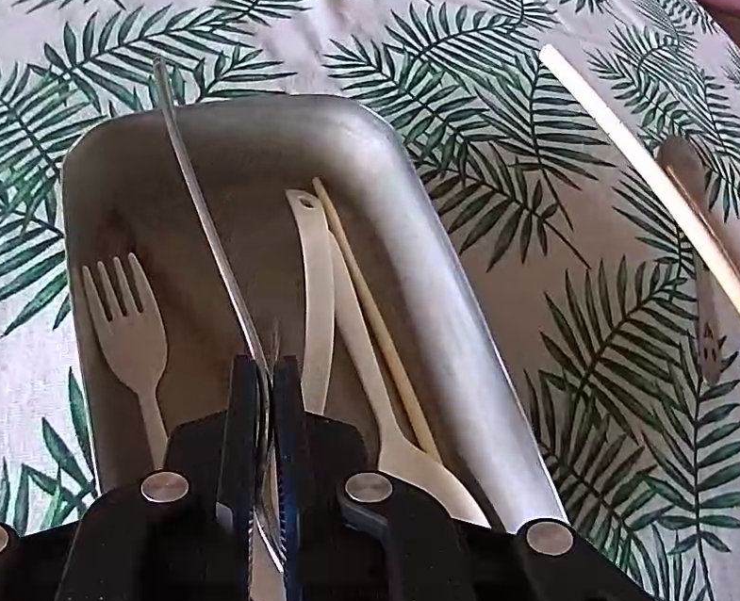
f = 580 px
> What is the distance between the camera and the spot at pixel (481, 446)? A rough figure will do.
Around 20 centimeters
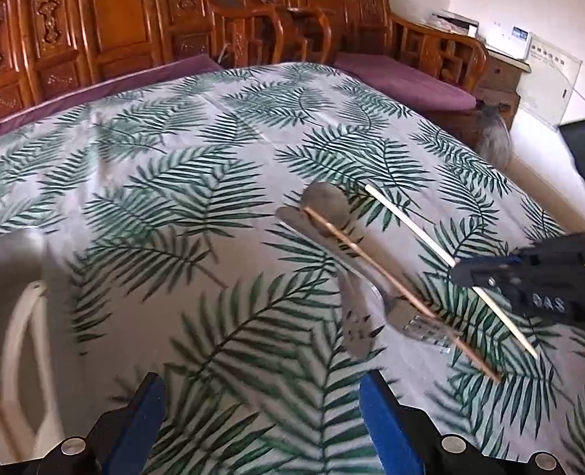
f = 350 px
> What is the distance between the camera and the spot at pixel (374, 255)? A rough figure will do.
Around 28 centimeters
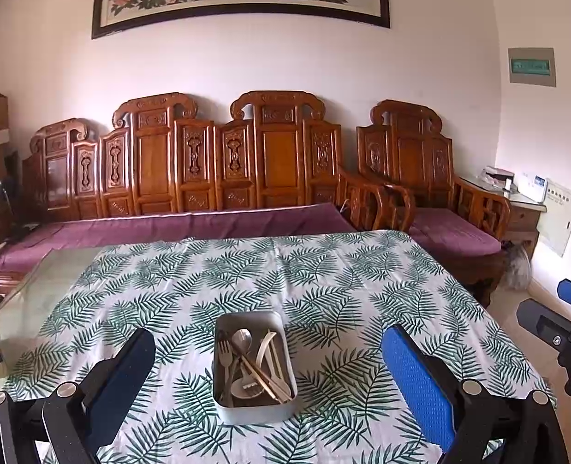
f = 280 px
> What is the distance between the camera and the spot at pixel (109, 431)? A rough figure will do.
Around 6 centimeters
